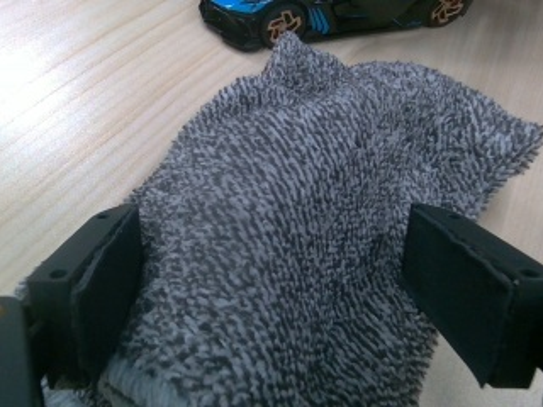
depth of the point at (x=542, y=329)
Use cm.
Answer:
6.5 cm.
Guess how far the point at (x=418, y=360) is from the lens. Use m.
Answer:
0.082 m.
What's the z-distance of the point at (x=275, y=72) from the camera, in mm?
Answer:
120 mm.
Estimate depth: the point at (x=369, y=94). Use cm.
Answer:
10.3 cm.
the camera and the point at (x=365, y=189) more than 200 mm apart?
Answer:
No.
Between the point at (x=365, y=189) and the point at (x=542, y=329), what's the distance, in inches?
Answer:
1.7 in.
